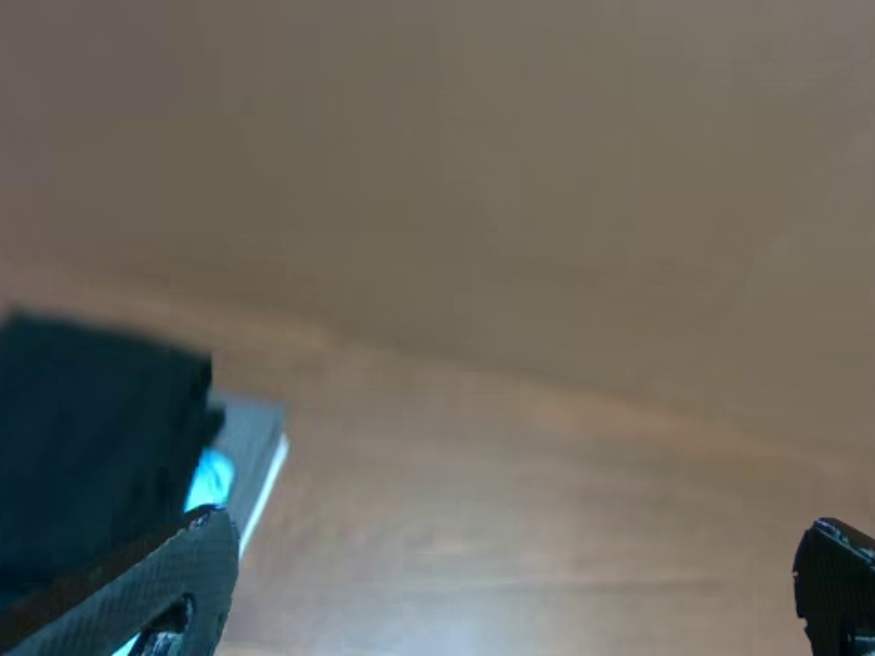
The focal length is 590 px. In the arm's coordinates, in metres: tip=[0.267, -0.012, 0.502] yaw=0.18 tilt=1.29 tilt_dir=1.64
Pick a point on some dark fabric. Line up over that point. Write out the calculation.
Dark fabric: pixel (79, 425)
Spot straight below the gripper: below the image
Gap right in the image ≈ -0.206 m
Gap up in the image ≈ 0.208 m
Image right, in the arm's axes = (cos(yaw), sin(yaw)) = (cos(0.18), sin(0.18)) = (0.984, 0.179)
Image up, in the arm's axes = (-sin(yaw), cos(yaw)) = (-0.179, 0.984)
Move = gap right * image right + gap up * image up = -0.206 * (0.984, 0.179) + 0.208 * (-0.179, 0.984) = (-0.240, 0.168) m
Target = tip + move = (0.267, -0.012) + (-0.240, 0.168) = (0.027, 0.156) m
Distance to move = sqrt((-0.240)^2 + 0.168^2) = 0.293 m
Lined up already (within 0.02 m)? 0.293 >= 0.02, so no
